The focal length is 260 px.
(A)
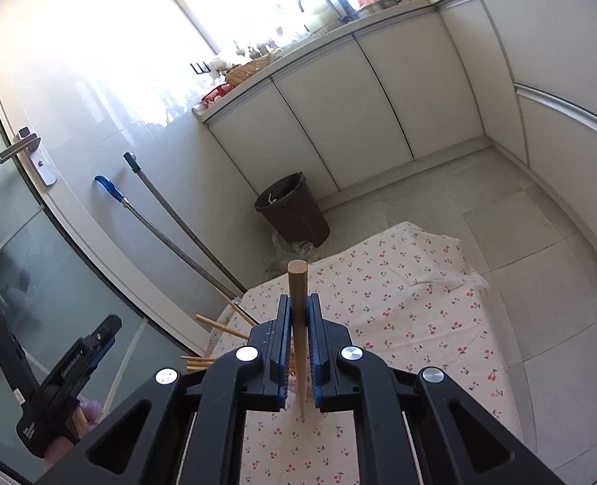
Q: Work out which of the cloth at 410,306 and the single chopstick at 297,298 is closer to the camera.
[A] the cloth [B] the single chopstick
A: [B]
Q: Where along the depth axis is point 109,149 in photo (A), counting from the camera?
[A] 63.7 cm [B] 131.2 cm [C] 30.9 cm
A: [A]
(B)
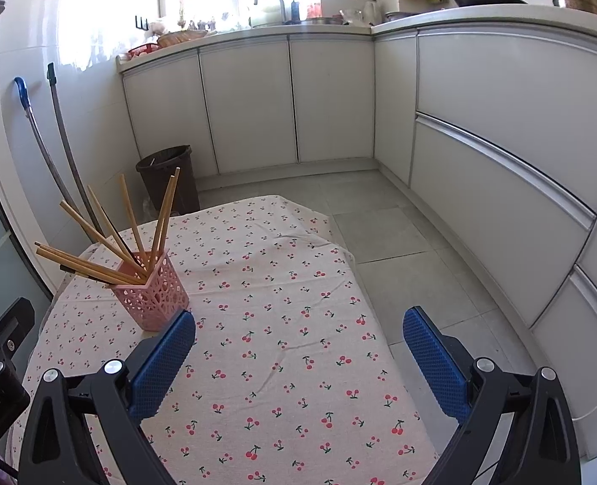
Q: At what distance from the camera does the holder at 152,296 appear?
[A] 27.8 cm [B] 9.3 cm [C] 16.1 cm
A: [A]
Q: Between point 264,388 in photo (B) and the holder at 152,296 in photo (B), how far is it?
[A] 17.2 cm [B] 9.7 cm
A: [A]
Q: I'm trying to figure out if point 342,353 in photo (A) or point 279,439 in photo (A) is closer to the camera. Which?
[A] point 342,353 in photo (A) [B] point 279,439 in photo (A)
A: [A]
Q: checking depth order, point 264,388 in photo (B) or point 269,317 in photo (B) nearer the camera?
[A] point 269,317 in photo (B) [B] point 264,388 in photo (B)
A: [B]
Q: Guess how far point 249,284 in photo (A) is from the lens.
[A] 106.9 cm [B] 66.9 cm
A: [A]
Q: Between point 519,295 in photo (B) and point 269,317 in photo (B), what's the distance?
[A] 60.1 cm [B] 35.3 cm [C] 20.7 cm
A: [A]
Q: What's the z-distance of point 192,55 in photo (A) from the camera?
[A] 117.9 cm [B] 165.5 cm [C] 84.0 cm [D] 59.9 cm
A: [A]
